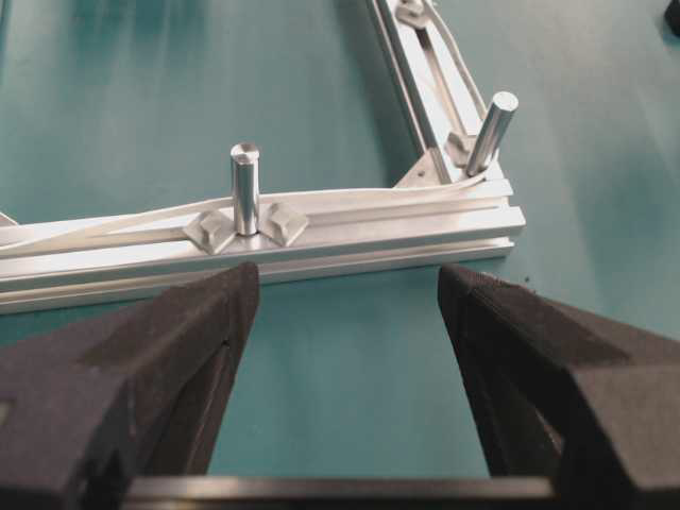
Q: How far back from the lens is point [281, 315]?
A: approx. 32.9 cm
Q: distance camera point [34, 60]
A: approx. 41.2 cm
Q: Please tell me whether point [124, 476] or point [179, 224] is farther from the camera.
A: point [179, 224]
